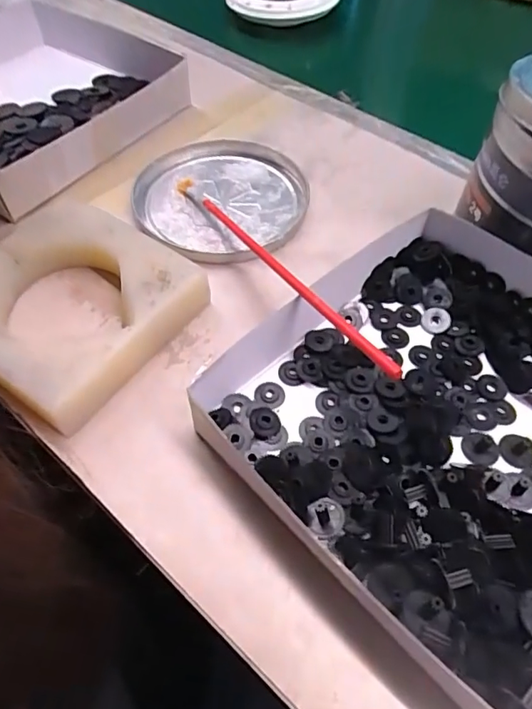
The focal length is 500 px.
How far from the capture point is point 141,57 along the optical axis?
47.7cm

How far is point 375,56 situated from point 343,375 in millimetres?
582

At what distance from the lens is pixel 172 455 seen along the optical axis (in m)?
0.269

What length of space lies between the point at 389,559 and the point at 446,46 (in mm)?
679

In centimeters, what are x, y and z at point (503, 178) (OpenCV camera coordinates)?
(13.6, -10.1, 28.6)

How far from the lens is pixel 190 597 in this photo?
22.8 cm

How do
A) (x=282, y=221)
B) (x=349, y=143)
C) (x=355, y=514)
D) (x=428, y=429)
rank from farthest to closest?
(x=349, y=143), (x=282, y=221), (x=428, y=429), (x=355, y=514)

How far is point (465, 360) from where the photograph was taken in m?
0.299

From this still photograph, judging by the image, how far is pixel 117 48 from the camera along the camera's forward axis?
49.0cm

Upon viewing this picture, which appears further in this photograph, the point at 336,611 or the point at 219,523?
the point at 219,523

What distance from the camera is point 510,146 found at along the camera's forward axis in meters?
0.272

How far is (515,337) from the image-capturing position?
0.989ft

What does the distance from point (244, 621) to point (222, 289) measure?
7.82 inches

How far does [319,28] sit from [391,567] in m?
0.638

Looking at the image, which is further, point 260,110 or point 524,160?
point 260,110

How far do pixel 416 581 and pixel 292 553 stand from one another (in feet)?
0.190

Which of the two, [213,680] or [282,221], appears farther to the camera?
[213,680]

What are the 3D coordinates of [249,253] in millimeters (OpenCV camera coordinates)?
(-11, -70, 345)

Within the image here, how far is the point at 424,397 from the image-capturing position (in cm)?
27.8

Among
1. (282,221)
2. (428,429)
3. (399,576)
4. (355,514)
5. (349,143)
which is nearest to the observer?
(399,576)

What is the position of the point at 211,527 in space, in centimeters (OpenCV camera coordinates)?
(-2.7, 8.6, 24.7)

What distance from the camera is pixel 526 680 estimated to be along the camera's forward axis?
19.0cm

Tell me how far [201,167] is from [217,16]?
387 mm
